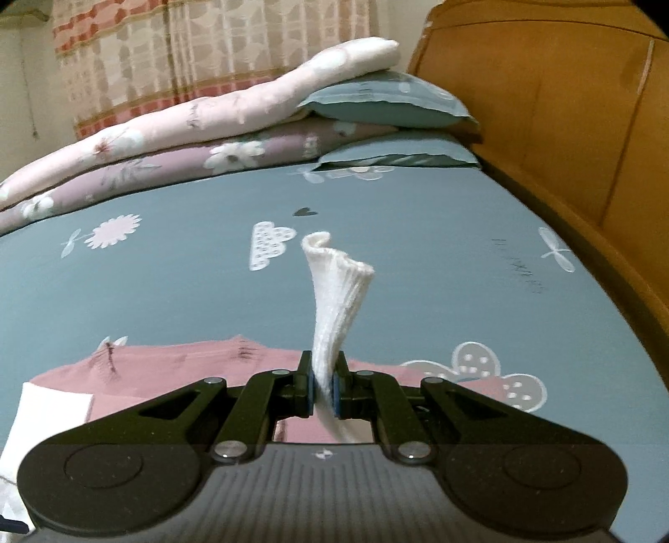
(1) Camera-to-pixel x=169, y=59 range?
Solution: 152.9 centimeters
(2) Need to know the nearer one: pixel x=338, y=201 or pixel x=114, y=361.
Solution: pixel x=114, y=361
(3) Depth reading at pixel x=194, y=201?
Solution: 62.6 centimeters
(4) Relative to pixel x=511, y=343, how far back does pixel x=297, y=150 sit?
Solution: 45.5 centimeters
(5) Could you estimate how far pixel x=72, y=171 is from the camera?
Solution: 70.4 centimeters
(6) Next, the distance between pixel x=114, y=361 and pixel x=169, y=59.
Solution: 223.8 centimeters
